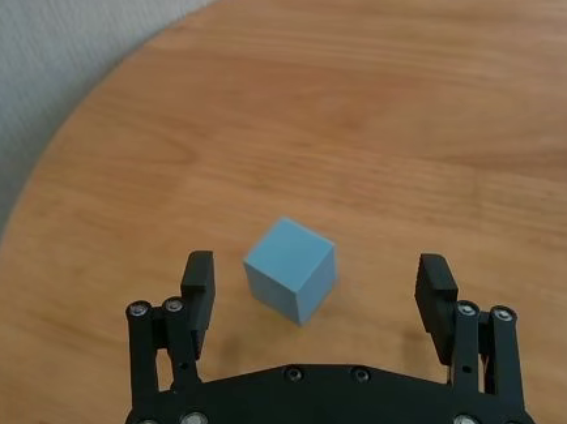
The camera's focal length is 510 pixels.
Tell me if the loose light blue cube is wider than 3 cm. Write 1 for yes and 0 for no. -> 1
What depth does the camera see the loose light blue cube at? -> Roughly 22.3 cm.
